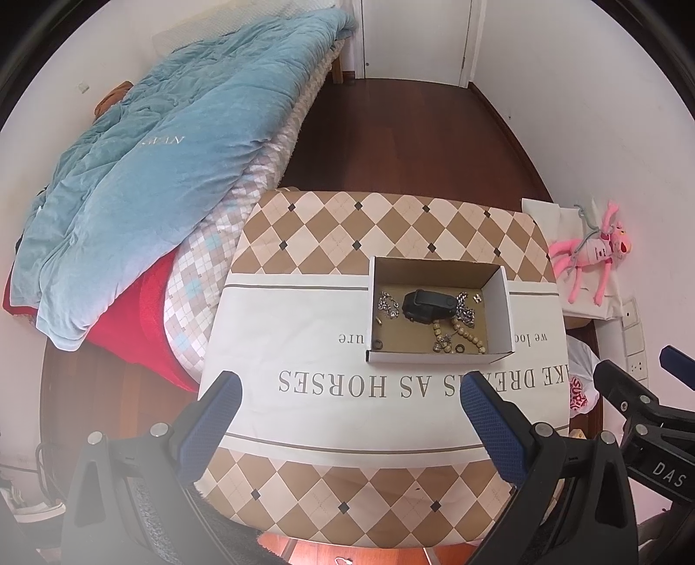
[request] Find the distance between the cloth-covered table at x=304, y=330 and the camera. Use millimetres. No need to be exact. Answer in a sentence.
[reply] The cloth-covered table at x=304, y=330 sits about 366 millimetres away.
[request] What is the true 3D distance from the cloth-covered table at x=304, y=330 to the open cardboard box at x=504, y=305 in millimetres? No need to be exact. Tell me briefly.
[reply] About 271 millimetres, straight-line.
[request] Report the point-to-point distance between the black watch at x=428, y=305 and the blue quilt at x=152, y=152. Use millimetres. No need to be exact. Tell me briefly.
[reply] Roughly 506 millimetres in a straight line.
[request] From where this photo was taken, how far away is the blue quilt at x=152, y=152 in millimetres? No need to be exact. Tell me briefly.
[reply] Approximately 316 millimetres.
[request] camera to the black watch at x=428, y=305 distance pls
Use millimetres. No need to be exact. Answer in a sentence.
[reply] The black watch at x=428, y=305 sits about 321 millimetres away.
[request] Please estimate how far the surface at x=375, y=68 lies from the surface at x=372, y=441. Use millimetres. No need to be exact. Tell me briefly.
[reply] Approximately 2331 millimetres.
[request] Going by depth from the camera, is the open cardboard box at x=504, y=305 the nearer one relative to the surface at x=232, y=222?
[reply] Yes.
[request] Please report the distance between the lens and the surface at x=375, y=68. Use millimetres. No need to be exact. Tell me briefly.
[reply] Somewhere near 1535 millimetres.
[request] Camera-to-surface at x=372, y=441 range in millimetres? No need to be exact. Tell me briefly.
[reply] About 300 millimetres from the camera.
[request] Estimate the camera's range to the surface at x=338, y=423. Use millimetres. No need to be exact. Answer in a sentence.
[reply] I'd say 313 millimetres.
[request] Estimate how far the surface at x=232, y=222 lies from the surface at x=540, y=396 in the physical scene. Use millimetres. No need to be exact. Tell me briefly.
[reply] Approximately 594 millimetres.
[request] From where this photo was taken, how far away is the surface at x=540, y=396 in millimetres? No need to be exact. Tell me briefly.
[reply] Estimated at 300 millimetres.
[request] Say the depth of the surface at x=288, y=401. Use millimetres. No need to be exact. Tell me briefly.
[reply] About 327 millimetres from the camera.
